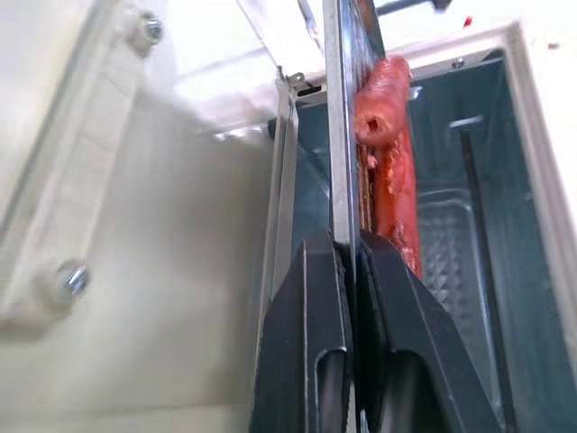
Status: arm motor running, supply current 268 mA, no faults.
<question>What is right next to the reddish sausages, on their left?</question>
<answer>A thin, upright metal plate is right next to them.</answer>
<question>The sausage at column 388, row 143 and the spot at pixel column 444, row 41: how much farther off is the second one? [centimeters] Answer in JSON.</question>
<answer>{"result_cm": 10.5}</answer>
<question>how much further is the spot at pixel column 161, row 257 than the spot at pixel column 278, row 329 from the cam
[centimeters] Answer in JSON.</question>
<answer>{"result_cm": 13.7}</answer>
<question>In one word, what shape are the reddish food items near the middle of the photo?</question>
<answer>Cylindrical</answer>
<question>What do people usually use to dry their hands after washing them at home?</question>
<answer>A towel</answer>
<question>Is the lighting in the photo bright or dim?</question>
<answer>Bright, with washed-out areas</answer>
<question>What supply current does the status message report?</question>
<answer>The status message reports a supply current of 268 mA.</answer>
